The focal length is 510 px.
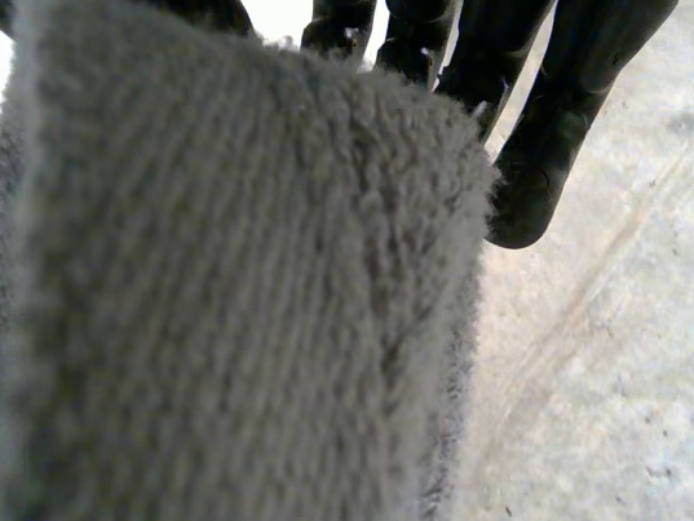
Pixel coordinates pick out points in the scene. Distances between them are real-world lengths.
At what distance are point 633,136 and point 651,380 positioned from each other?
38.6 centimetres

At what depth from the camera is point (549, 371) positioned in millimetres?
665

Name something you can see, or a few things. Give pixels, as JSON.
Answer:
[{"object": "towel", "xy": [228, 307]}]

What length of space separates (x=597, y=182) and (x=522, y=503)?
0.471 meters

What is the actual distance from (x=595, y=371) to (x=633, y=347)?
0.193 feet

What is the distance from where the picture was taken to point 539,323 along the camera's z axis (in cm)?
69.7

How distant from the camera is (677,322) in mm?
641

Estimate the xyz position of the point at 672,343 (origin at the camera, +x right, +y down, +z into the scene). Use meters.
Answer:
(0.409, 0.104, 0.633)

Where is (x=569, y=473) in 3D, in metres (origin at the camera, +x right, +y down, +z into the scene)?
(0.264, 0.253, 0.604)

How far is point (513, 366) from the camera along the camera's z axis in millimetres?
681

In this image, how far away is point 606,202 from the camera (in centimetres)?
74.8

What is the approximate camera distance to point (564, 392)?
2.124 ft

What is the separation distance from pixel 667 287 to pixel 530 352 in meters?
0.198

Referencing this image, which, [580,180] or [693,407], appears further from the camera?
[580,180]

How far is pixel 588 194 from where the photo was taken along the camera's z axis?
762mm

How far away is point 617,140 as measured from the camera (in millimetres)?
789

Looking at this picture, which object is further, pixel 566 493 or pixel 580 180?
pixel 580 180
